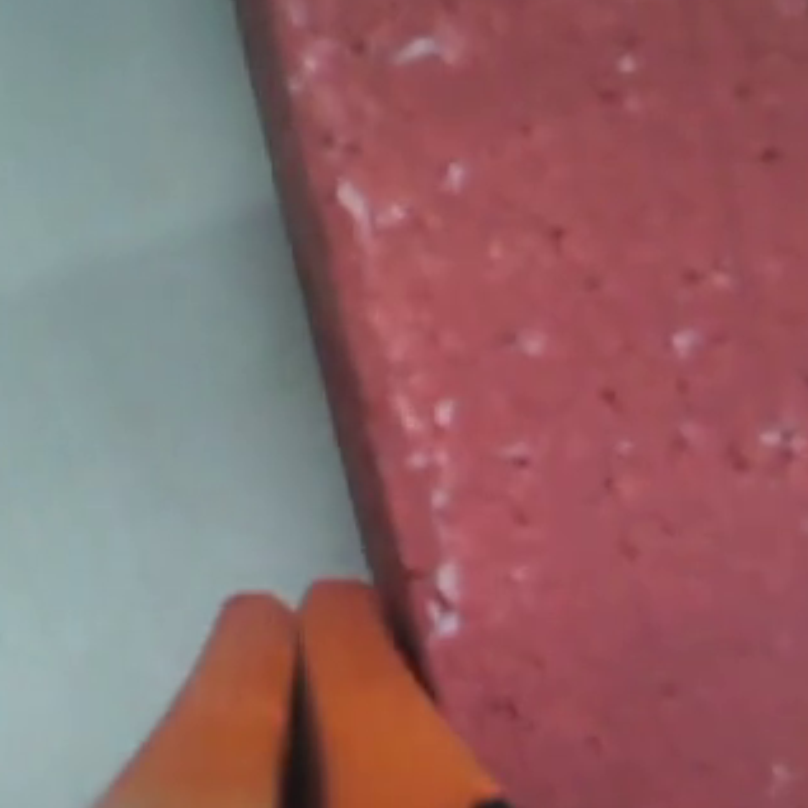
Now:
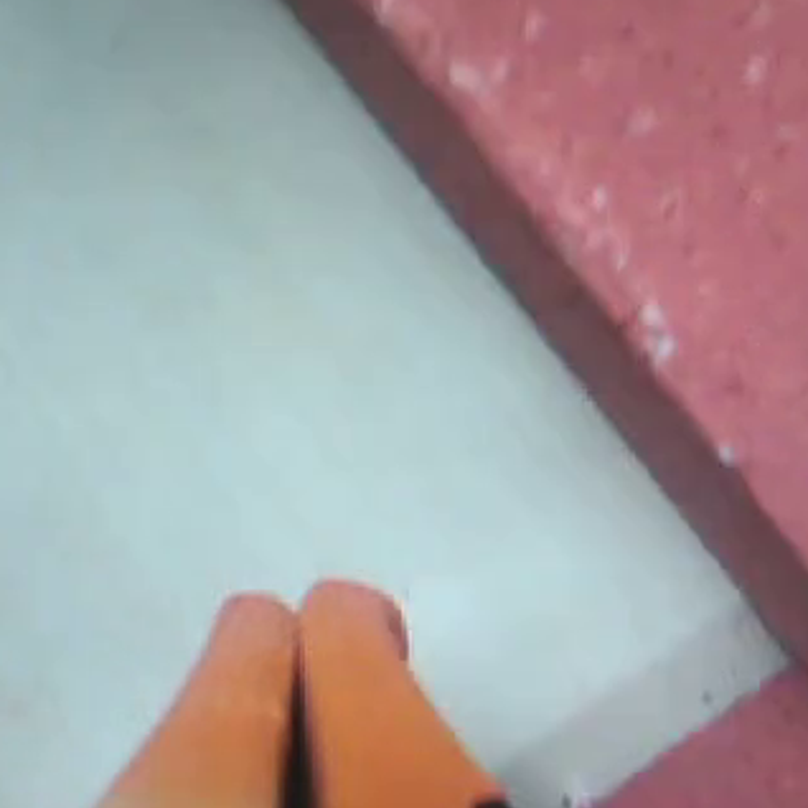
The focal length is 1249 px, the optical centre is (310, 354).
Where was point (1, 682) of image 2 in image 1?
out of view
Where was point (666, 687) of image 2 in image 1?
out of view
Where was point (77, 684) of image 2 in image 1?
out of view
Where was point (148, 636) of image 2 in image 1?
out of view
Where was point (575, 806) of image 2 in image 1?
out of view
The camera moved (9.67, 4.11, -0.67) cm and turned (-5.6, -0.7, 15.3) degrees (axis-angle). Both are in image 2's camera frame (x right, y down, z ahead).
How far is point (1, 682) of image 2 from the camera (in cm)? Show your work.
Match in image 1: out of view, so can't triangulate
Depth ≈ 17.2 cm
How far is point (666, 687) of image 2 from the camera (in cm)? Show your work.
Match in image 1: out of view, so can't triangulate
Depth ≈ 18.0 cm
